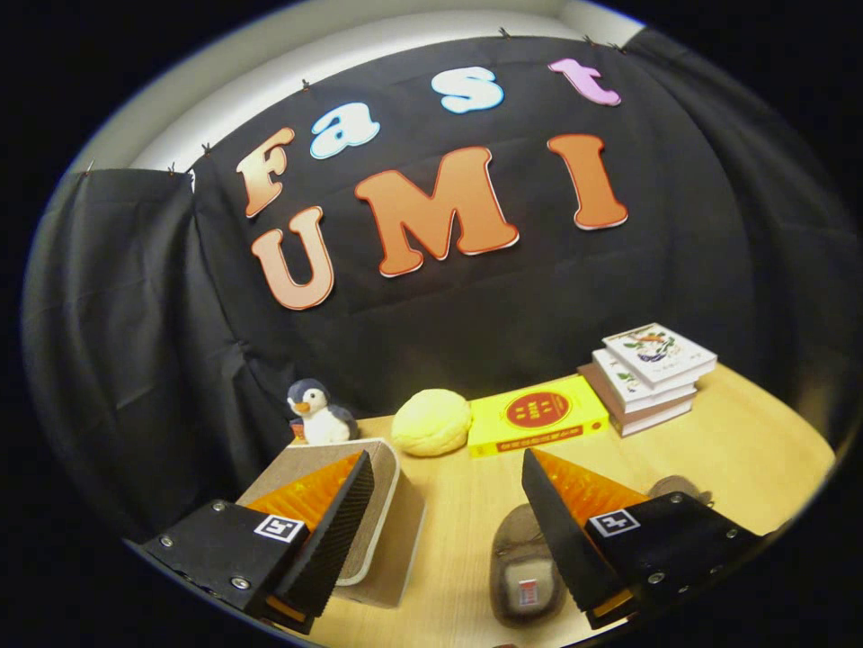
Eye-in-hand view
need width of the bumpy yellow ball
15.3 cm
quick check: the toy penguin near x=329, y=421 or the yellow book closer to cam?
The yellow book
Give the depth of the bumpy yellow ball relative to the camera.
53.7 cm
